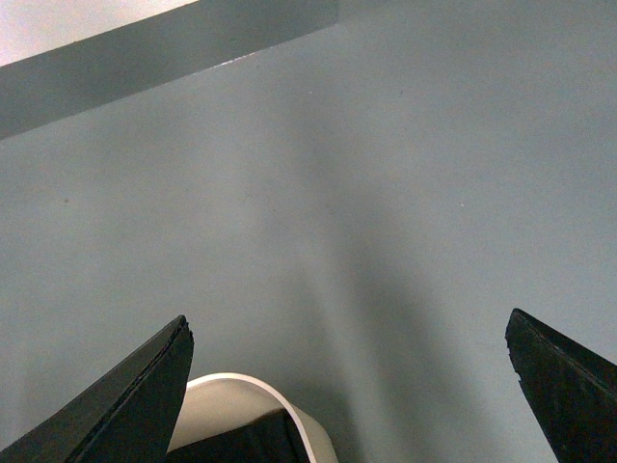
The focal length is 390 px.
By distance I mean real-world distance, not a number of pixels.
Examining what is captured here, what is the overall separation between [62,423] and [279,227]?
1.812 feet

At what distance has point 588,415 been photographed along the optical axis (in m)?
0.07

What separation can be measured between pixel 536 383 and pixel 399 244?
50.0cm

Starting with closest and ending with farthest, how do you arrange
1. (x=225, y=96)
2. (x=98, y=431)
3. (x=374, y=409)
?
(x=98, y=431) < (x=374, y=409) < (x=225, y=96)

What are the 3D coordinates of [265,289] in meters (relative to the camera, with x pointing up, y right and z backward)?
(-0.082, -0.066, -0.586)

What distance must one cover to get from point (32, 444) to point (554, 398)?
10.1 cm

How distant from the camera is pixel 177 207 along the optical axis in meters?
0.65

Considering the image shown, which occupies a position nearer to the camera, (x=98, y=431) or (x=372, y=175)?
(x=98, y=431)

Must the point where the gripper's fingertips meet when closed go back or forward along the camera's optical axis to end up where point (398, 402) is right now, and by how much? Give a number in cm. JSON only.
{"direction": "forward", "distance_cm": 40.0}

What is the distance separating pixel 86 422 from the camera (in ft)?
0.21

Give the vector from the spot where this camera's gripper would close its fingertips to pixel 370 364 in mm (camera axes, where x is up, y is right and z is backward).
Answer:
(-153, 77, -426)

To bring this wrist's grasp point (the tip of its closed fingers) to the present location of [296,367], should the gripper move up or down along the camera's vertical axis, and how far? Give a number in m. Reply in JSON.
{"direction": "down", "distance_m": 0.163}

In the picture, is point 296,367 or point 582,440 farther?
point 296,367

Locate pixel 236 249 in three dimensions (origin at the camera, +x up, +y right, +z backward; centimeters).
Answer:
(-2.1, -11.5, -61.5)

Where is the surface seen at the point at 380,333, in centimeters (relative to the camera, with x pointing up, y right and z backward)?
(-13.7, 10.1, -54.1)

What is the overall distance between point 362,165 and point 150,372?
57.9 cm

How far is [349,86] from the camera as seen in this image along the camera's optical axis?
26.45 inches

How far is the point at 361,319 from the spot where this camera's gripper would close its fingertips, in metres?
0.47

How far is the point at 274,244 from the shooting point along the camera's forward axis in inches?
23.98

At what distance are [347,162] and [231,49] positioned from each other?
30.5 cm

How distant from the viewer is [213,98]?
71.0 centimetres

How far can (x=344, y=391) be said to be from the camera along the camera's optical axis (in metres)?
0.52

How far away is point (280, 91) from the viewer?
69.2cm

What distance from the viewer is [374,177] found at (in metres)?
0.62

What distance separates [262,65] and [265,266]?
1.288ft

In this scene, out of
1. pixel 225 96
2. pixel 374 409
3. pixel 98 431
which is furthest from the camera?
pixel 225 96
